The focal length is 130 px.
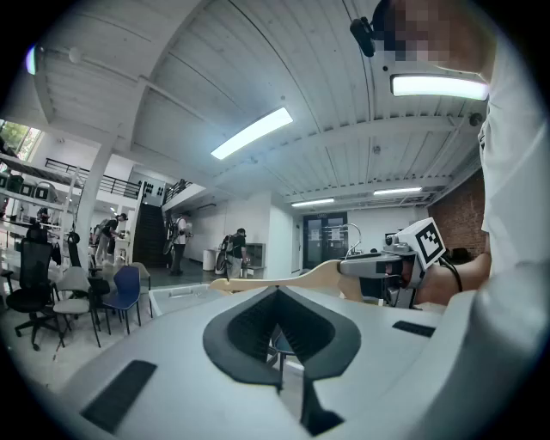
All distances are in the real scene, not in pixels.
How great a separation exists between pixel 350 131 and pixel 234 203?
3748mm

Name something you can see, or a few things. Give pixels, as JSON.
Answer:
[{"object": "hanger", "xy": [288, 279]}]

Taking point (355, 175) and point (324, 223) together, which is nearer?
point (355, 175)

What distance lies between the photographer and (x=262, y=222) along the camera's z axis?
3.54m

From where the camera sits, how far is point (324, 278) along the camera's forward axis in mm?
207

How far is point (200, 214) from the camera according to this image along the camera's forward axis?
5.28 metres

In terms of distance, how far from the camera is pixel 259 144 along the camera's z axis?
78.27 inches

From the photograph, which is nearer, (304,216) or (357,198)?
(357,198)

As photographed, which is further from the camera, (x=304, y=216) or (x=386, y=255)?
(x=304, y=216)

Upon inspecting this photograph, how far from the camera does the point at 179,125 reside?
4.622 feet

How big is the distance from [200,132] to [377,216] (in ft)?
17.76

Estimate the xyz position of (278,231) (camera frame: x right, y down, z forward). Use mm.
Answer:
(133, 333, 3781)

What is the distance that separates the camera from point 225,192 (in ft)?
11.02

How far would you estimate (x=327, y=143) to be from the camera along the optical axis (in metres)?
1.62

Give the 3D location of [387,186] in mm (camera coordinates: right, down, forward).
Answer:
(2865, -872, 2630)

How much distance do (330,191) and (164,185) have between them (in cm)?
1017.7

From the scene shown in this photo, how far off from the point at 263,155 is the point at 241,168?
55.1 centimetres

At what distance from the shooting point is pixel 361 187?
299.4 cm
